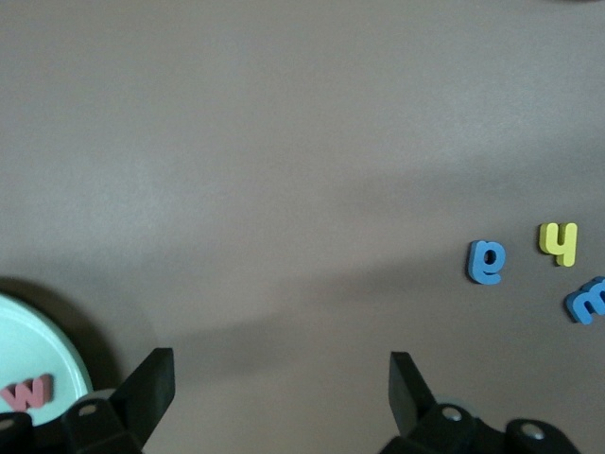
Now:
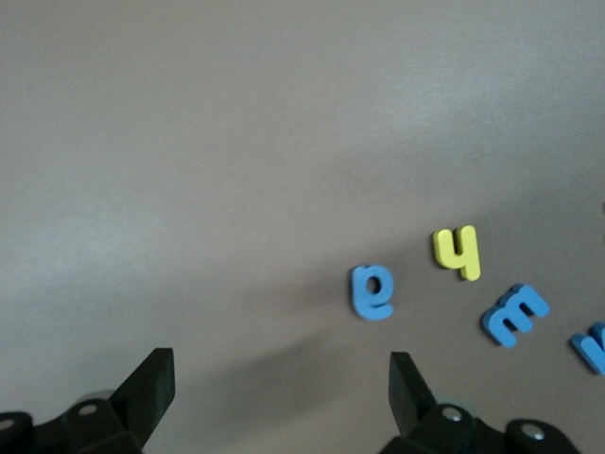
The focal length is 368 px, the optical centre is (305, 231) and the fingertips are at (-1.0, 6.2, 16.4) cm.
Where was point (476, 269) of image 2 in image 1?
[572, 258]
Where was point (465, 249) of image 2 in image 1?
[566, 241]
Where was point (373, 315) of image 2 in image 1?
[485, 280]
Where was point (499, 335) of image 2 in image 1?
[579, 313]
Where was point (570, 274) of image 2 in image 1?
out of view
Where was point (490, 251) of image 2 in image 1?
[585, 246]
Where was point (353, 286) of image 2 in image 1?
[471, 255]
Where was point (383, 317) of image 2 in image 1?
[492, 283]
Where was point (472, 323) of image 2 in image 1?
[557, 301]
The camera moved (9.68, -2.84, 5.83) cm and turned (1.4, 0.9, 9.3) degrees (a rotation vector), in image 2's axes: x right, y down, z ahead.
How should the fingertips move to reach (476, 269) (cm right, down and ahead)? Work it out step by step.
In image 1: (572, 258)
Lens distortion: small
Without the rotation = (572, 258) rotated by (-1.4, -0.9, -9.3) degrees = (565, 224)
Parallax in x = 565 - 476 = 89 px
Pixels from centre = 565 - 305 = 260 px
Depth = (focal length * move right - pixels from centre * move ahead) / parallax = (368 * 9.68 - 260 * 5.83) / 89 = (3562.24 - 1515.8) / 89 = 2046.44 / 89 = 23.0 cm
Right of the camera: about 10.8 cm
Down from the camera: about 2.4 cm
From the fingertips = (right, down, depth) - fingertips = (10.8, 2.4, 23.0) - (-1.0, 6.2, 16.4) = (11.8, -3.8, 6.6) cm
If I closed now, would that point be between the fingertips? no
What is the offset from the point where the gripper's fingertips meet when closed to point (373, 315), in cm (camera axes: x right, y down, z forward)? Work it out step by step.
In image 1: (485, 280)
Lens distortion: small
Without the rotation = (485, 280) rotated by (-1.4, -0.9, -9.3) degrees = (485, 260)
Parallax in x = 485 - 373 = 112 px
Pixels from centre = 485 - 305 = 180 px
Depth = (focal length * move right - pixels from centre * move ahead) / parallax = (368 * 9.68 - 180 * 5.83) / 112 = (3562.24 - 1049.4) / 112 = 2512.84 / 112 = 22.4 cm
Right of the camera = (x - centre x) * depth / focal length = (373 - 305) * 22.4 / 368 = 4.1 cm
Down from the camera = (y - centre y) * depth / focal length = (315 - 231) * 22.4 / 368 = 5.1 cm
From the fingertips = (right, down, depth) - fingertips = (4.1, 5.1, 22.4) - (-1.0, 6.2, 16.4) = (5.1, -1.1, 6.0) cm
If I closed now, would that point be between the fingertips? no
